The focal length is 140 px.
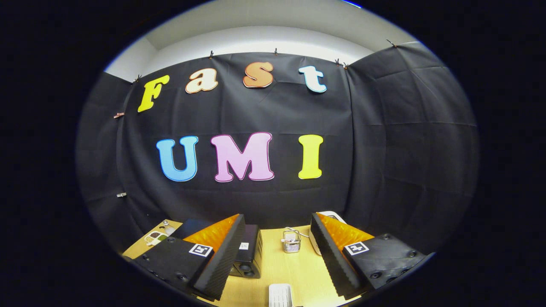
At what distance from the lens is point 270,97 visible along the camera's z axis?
2.703 ft

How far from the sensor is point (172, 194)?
2.480ft

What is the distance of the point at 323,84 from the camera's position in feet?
2.875

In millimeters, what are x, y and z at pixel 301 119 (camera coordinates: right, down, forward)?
(160, -294, 864)

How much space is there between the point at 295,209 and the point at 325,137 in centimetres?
59.0

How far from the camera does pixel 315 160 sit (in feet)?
2.919

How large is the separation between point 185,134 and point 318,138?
2.903 ft

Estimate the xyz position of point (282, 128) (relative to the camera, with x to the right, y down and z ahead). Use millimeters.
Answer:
(34, -218, 848)

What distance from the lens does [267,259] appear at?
42.9cm

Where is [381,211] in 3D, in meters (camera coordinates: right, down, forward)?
(0.741, 0.426, 0.720)

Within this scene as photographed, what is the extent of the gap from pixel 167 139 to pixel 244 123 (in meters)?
0.571

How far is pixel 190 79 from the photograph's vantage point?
2.359ft

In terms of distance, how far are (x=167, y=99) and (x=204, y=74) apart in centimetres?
34.8

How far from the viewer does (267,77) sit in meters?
0.809

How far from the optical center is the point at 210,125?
782 mm

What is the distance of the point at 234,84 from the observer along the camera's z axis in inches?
30.39

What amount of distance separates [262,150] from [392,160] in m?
0.846

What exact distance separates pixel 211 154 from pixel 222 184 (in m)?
0.227

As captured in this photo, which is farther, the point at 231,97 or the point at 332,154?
the point at 332,154
